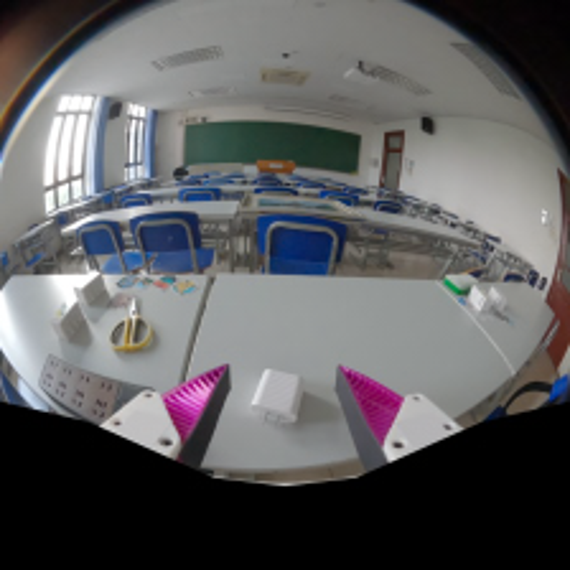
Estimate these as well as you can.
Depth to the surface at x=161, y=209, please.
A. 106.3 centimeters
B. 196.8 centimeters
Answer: A
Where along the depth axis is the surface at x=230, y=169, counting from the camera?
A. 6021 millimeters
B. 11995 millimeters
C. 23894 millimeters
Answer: A
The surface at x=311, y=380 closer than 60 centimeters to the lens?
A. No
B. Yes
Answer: B
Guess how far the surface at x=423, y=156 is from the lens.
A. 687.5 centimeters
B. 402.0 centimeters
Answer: B
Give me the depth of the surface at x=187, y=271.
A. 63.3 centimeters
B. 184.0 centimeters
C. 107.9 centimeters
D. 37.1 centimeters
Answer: C
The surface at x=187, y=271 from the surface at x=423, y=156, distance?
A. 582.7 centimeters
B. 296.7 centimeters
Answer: A
